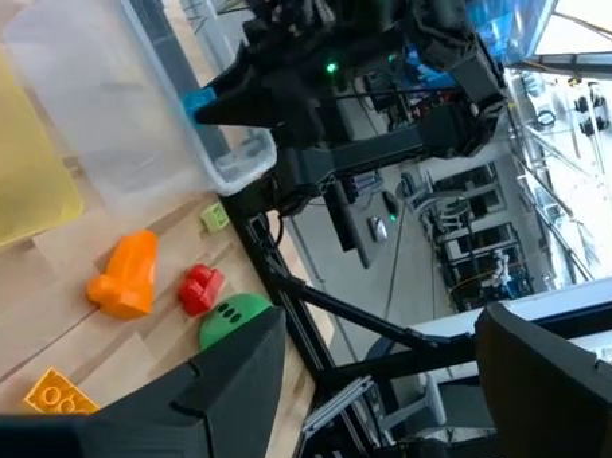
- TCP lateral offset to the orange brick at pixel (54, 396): 23.6 centimeters left.
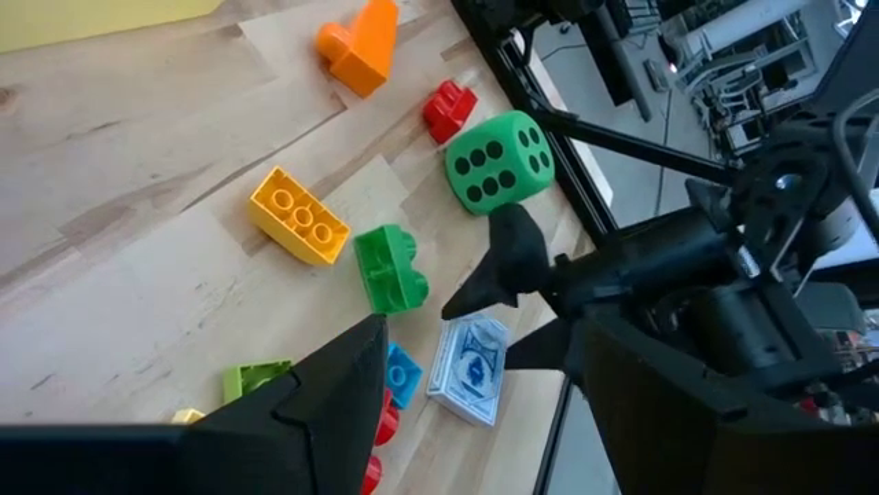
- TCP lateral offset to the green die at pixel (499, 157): 3.9 centimeters right.
